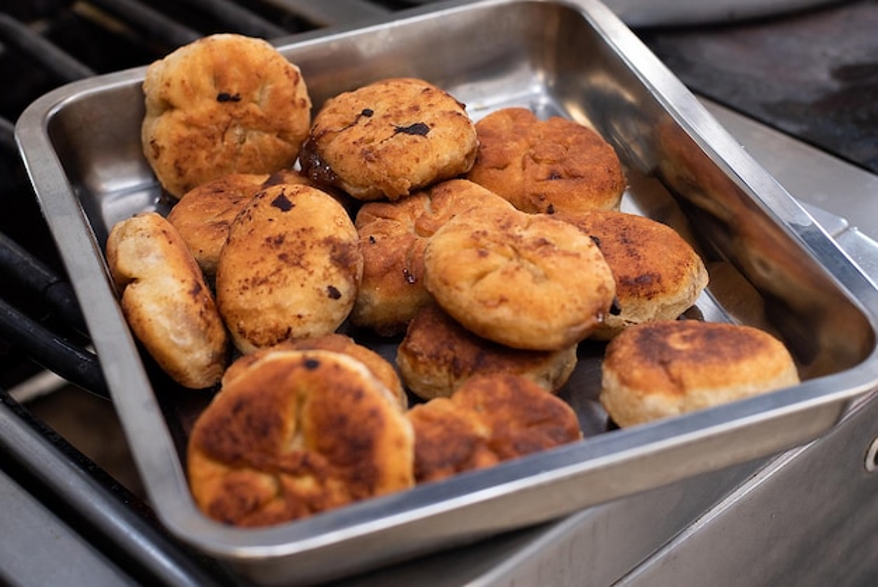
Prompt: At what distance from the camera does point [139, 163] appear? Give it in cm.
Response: Approx. 77 centimeters

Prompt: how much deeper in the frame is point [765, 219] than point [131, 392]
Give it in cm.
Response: Approx. 9 centimeters

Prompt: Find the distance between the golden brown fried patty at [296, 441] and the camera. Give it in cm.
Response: Approx. 53 centimeters

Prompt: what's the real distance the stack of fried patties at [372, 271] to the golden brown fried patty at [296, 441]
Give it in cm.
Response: Approx. 13 centimeters

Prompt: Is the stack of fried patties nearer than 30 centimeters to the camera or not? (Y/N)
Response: N

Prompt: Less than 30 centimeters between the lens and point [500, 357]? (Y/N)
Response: N

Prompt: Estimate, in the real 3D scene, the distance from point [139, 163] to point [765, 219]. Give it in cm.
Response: Approx. 33 centimeters

